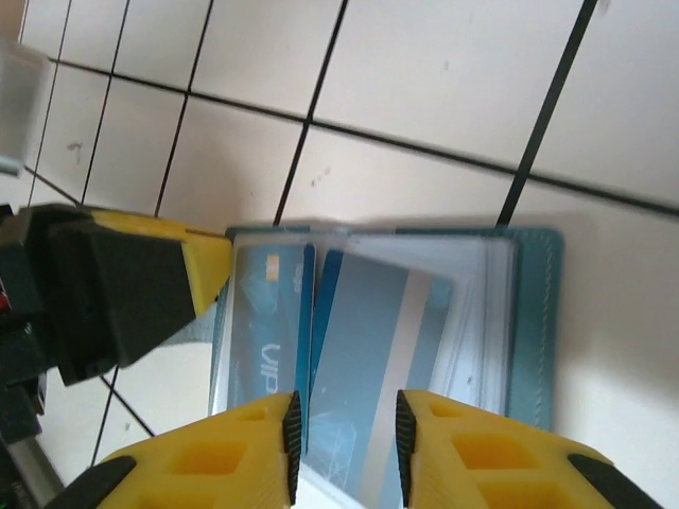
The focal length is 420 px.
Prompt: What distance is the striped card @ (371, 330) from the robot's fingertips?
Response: about 62 millimeters

